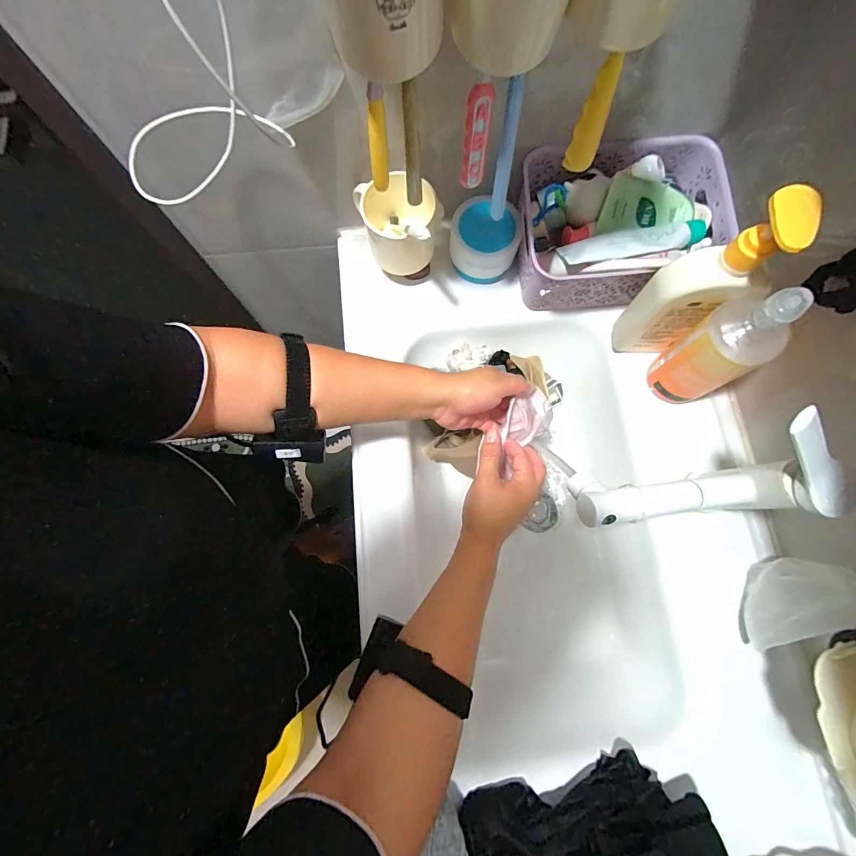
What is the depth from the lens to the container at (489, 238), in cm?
50.3
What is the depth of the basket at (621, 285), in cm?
49.0
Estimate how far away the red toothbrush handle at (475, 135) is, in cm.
30.1
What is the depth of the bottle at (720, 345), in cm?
40.7
